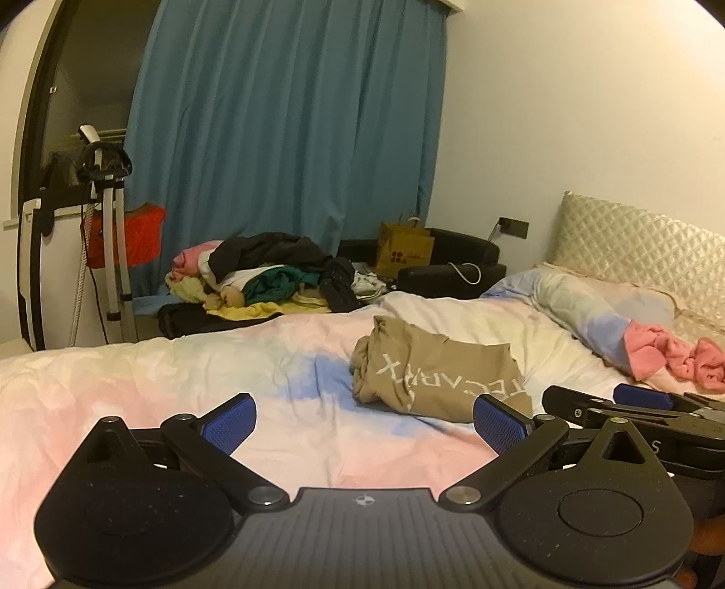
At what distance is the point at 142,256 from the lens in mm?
989

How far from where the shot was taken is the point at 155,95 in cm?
99.6

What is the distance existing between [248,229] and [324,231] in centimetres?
39.3

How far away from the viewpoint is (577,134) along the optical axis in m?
1.18

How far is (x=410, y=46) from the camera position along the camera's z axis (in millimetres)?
1571

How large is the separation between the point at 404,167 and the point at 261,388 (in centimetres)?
178.6

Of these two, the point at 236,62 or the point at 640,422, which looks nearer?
the point at 640,422

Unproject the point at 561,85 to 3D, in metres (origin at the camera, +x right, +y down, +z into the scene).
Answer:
(0.967, -1.144, 1.167)

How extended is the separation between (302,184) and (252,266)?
1.997 feet

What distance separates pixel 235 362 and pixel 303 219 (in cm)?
123.3

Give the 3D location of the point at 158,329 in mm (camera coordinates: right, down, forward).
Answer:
(-808, 52, 1140)

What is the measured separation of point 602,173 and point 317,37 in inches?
60.54

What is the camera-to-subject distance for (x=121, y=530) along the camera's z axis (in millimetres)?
40

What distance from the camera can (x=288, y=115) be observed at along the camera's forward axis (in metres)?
1.42

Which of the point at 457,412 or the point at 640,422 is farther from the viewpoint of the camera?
the point at 457,412

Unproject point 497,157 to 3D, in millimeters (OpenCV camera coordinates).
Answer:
(716, -866, 1600)

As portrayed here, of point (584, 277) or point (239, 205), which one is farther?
point (239, 205)

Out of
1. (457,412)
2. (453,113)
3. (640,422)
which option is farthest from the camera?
(453,113)

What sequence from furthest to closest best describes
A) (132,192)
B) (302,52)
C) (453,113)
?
(453,113), (302,52), (132,192)

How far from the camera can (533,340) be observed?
752 mm

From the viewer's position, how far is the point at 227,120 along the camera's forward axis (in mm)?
1274

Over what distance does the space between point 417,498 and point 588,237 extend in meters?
1.50

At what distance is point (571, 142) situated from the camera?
4.005 ft
